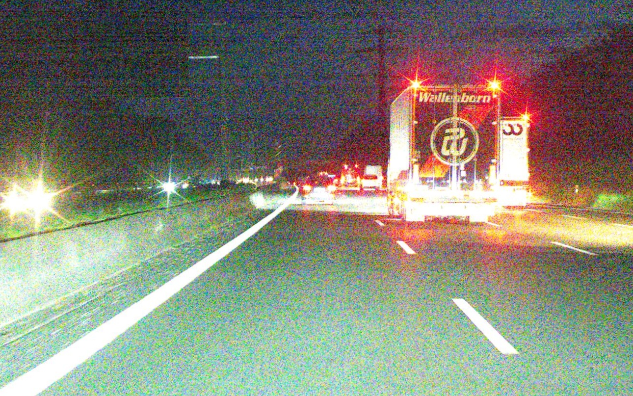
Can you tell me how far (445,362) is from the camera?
46.1 ft

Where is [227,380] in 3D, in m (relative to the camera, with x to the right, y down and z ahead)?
(-0.68, 1.38, 12.75)

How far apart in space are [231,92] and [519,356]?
63.6m

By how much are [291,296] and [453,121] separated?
82.1 ft

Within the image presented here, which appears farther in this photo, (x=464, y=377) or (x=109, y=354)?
(x=109, y=354)

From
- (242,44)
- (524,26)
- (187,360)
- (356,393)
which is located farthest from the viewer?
(242,44)

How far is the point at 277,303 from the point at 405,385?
7927 millimetres

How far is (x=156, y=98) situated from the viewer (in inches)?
3110

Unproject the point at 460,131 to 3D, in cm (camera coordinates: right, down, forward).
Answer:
(392, -180, 4579)

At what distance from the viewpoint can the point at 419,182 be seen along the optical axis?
4940cm

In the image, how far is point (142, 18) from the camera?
78956 mm

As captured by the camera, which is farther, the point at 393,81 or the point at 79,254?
the point at 393,81

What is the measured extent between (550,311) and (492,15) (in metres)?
27.1

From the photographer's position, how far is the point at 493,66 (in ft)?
150

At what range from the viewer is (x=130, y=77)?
79.0 meters

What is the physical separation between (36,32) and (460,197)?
3806cm

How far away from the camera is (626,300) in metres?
20.8

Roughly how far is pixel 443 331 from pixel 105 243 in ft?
27.2

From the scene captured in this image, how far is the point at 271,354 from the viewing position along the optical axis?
1452cm

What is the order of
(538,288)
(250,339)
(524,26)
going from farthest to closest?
(524,26)
(538,288)
(250,339)

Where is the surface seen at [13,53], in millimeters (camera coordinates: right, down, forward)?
(-13965, -6604, 77650)

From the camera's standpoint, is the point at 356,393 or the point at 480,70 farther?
the point at 480,70

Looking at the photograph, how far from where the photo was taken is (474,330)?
664 inches
